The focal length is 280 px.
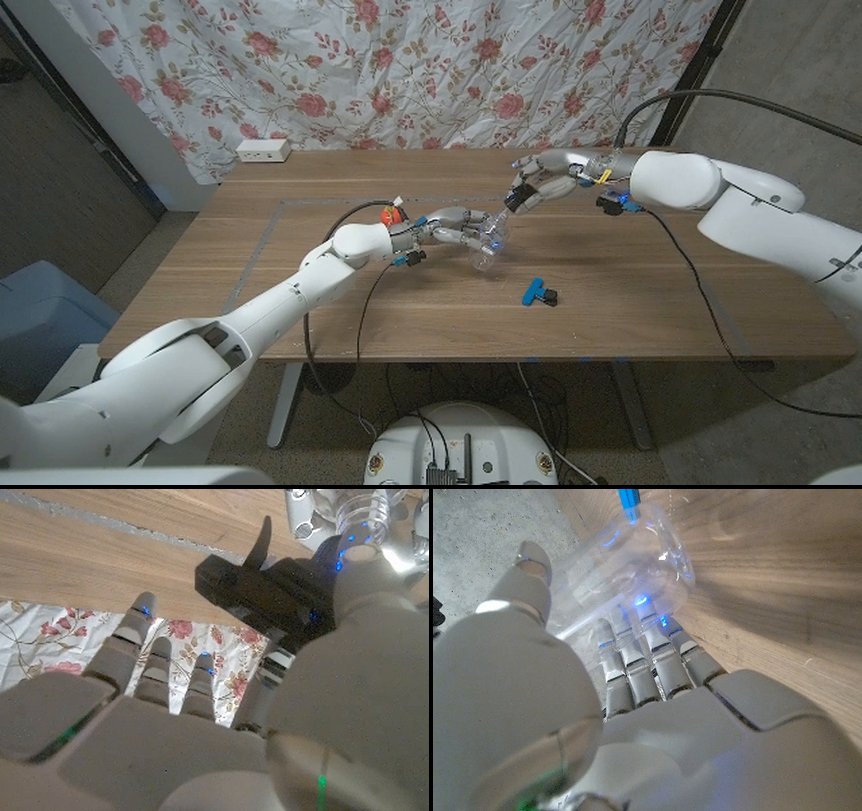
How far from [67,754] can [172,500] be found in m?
0.34

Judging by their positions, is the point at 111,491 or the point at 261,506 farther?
the point at 261,506

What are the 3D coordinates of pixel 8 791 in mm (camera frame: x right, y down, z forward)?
(-34, 22, 50)

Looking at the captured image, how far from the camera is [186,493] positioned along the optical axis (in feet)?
1.09

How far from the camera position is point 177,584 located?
1.728ft

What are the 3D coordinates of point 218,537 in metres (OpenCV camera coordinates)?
(0.007, -0.152, 0.413)

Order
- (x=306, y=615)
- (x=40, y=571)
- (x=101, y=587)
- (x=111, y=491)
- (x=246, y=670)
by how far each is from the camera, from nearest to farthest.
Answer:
(x=306, y=615) < (x=111, y=491) < (x=40, y=571) < (x=101, y=587) < (x=246, y=670)

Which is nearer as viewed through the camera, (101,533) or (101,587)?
(101,533)

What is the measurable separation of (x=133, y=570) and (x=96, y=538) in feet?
0.28

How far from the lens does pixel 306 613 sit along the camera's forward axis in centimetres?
12.7

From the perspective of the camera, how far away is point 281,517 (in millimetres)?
388

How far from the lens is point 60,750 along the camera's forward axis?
58mm

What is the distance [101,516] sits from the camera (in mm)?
355

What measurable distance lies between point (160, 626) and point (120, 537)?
0.920ft

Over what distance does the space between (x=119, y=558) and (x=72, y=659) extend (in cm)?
21.5

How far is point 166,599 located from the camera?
0.57 meters

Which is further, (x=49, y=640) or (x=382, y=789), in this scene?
(x=49, y=640)

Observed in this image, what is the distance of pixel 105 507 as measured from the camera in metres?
0.34

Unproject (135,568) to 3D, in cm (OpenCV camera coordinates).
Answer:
(-12.5, -12.1, 46.5)

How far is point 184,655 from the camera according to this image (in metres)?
0.66

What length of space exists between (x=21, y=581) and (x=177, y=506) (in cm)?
28.6

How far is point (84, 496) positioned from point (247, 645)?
0.52 meters

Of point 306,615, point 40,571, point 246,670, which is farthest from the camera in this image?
point 246,670
